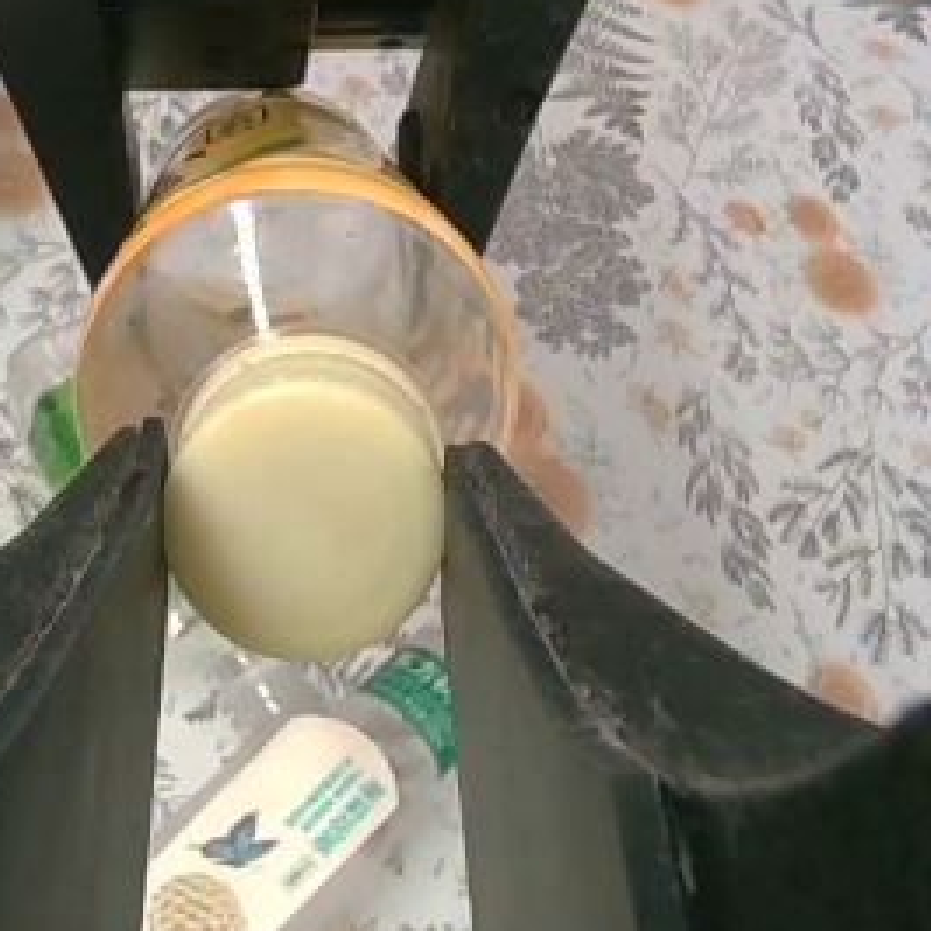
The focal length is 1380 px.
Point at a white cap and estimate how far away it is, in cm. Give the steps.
Location: (306, 463)
Edge pixels: (304, 337), (304, 656)
Apparent size = 656 − 337 = 319 px
Physical size ≈ 3.3 cm
Distance from the camera = focal length × physical size ÷ apparent size = 1380 × 3.3 ÷ 319 = 14.3 cm
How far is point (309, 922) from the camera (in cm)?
40.5
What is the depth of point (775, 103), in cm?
75.5
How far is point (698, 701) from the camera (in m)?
0.078
